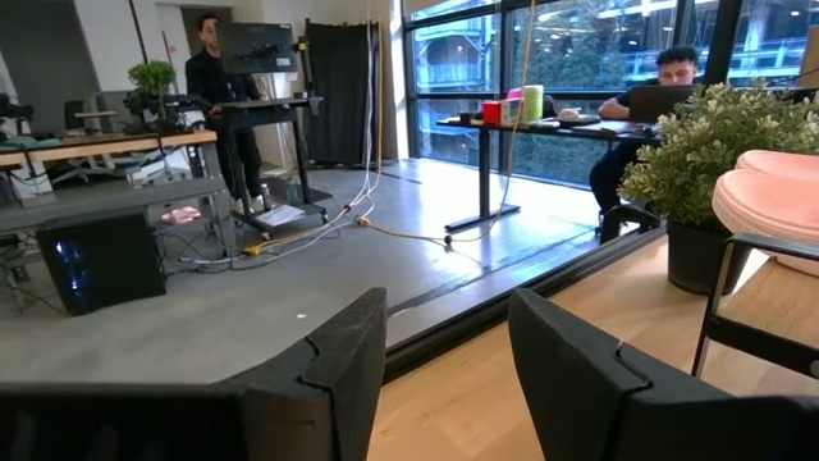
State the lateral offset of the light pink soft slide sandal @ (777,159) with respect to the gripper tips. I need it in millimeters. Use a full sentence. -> Compared with the fingertips, the light pink soft slide sandal @ (777,159) sits off to the side by 256 millimeters right.
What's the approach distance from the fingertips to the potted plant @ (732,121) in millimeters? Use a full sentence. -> Projected onto the approach axis, the distance from the fingertips to the potted plant @ (732,121) comes to 312 millimeters.
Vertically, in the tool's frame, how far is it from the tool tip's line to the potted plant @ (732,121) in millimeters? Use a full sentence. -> To bring the jaws onto the potted plant @ (732,121) vertically in the wrist view, the gripper should travel 24 millimeters up.
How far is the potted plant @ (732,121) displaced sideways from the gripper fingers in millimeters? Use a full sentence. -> The off-center distance of the potted plant @ (732,121) from the gripper centerline is 295 millimeters right.
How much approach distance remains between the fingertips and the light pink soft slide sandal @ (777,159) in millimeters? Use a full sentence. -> Counting only the direction the gripper points, the light pink soft slide sandal @ (777,159) is ahead of the jaw tips by 206 millimeters.
